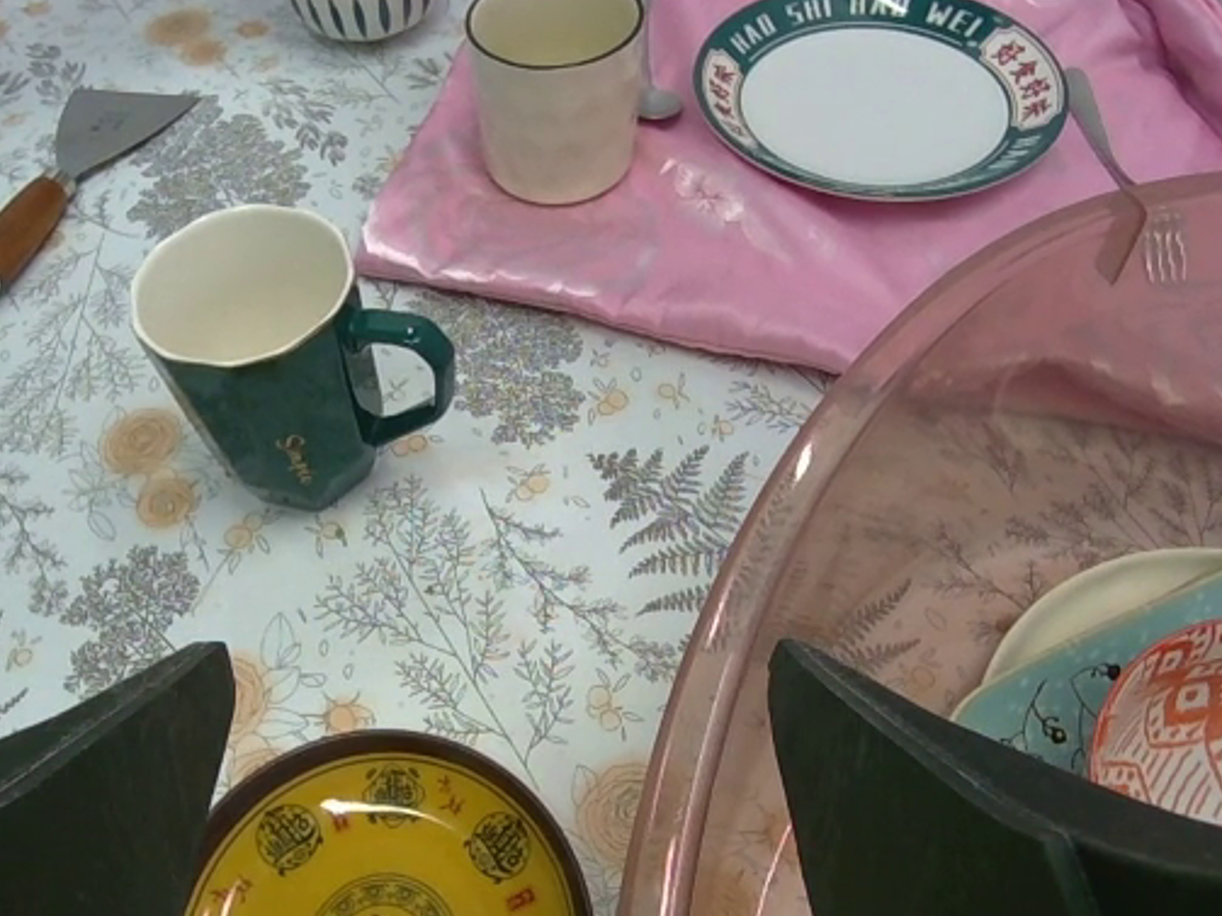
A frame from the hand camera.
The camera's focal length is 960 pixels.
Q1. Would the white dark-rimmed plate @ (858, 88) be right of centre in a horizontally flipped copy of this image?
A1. no

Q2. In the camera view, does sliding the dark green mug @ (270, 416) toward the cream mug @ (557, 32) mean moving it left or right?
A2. right

